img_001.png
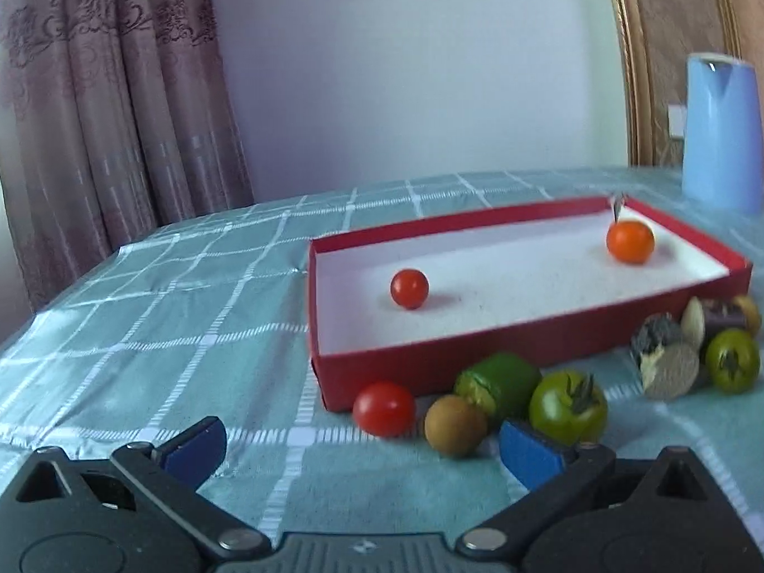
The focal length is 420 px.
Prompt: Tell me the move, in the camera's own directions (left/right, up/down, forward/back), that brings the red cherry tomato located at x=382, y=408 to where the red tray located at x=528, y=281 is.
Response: Right 11 cm, up 7 cm and forward 11 cm.

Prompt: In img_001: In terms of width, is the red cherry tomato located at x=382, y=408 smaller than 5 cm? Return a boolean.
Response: True

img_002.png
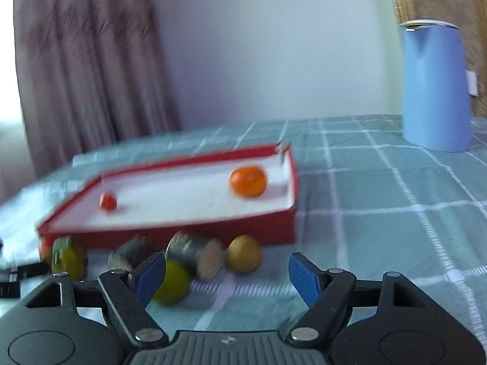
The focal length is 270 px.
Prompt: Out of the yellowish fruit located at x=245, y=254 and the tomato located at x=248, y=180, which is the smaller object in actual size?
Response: The yellowish fruit.

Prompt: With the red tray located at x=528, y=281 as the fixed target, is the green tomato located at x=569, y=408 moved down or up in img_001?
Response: Up.

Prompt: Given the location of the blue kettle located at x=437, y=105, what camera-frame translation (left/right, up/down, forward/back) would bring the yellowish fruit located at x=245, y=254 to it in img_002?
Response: Right 34 cm, up 19 cm and forward 13 cm.

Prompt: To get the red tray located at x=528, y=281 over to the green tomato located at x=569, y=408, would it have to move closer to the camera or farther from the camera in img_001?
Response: Closer.

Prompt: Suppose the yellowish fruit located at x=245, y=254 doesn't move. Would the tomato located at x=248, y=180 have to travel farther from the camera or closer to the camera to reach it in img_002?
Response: Closer.

